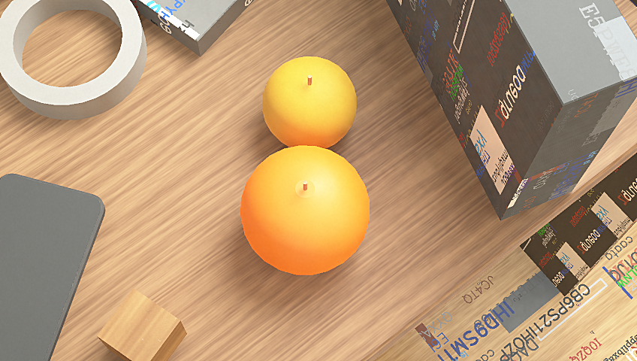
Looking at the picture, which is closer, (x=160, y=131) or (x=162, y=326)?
(x=162, y=326)

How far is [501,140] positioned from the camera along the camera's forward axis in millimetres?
614

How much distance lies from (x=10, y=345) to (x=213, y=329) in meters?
0.13

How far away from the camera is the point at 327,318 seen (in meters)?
0.65

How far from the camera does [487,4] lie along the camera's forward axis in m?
0.56

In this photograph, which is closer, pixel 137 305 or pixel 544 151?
pixel 544 151

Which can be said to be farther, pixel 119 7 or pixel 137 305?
pixel 119 7

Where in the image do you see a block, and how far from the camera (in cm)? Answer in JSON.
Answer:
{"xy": [142, 330], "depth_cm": 60.7}

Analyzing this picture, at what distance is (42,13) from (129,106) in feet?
0.32

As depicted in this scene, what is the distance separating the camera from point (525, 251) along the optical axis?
1.48m

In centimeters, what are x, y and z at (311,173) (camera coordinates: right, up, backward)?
(-0.4, 0.4, -60.5)

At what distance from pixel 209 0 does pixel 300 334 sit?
0.803 feet

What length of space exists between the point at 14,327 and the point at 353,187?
23.4 centimetres

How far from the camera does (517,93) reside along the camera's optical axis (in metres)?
0.56

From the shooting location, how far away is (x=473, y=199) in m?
0.68

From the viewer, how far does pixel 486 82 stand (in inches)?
23.67

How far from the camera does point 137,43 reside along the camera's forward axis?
0.69 meters

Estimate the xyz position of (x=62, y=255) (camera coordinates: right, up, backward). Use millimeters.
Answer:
(-168, -49, -653)
